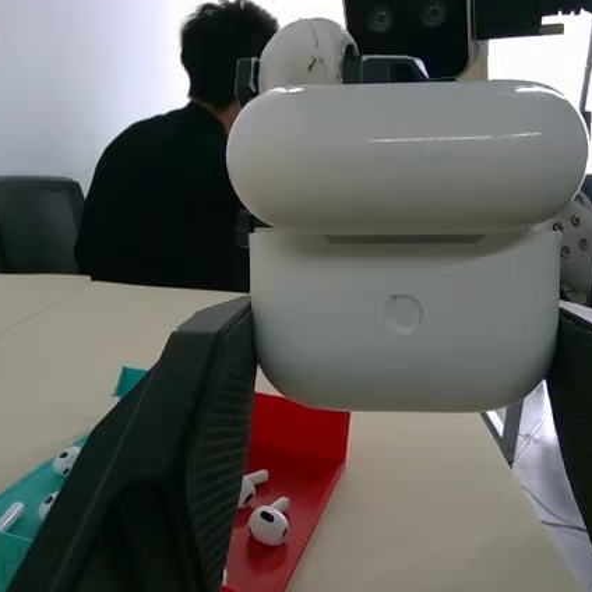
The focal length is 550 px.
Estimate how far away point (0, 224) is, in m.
1.037
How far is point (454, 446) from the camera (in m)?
0.370
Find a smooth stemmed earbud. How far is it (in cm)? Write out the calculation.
Location: (268, 524)
Opposite edges: (249, 522), (288, 522)
Apparent span = 288 - 249 = 39 px
Physical span ~ 1.8 cm
Distance from the camera = focal length * physical span / apparent span = 550 * 1.8 / 39 = 25.4 cm
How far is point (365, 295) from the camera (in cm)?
8.6
